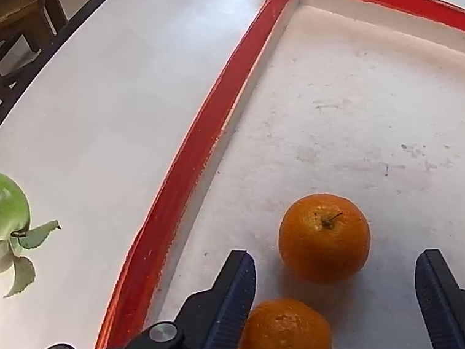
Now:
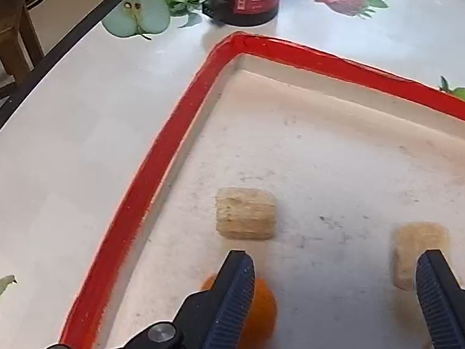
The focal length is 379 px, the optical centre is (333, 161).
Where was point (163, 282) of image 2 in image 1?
[235, 217]
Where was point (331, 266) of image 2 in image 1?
[416, 195]
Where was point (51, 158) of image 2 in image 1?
[102, 93]
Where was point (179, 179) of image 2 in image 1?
[249, 109]
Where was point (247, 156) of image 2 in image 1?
[320, 85]
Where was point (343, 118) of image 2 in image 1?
[413, 51]
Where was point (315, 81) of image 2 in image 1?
[383, 15]
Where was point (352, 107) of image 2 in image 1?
[421, 42]
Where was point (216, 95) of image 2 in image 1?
[282, 27]
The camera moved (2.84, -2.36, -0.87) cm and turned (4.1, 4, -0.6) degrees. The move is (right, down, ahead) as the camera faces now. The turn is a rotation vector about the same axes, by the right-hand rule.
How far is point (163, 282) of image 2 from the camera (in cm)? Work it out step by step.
In image 1: (235, 217)
Lens distortion: too large to triangulate
Depth by eye ≈ 16.4 cm
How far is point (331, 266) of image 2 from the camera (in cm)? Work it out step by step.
In image 1: (416, 195)
Lens distortion: small
With the camera's turn undone = (416, 195) rotated by (-4.1, -4, 0.6) degrees = (389, 223)
Disparity in x = 389 - 331 = 58 px
Pixels from centre = 389 - 333 = 56 px
Depth = (focal length * move right - pixels from centre * move ahead) / disparity = (379 * 2.84 - 56 * (-0.87)) / 58 = (1076.36 - (-48.72)) / 58 = 1125.08 / 58 = 19.4 cm
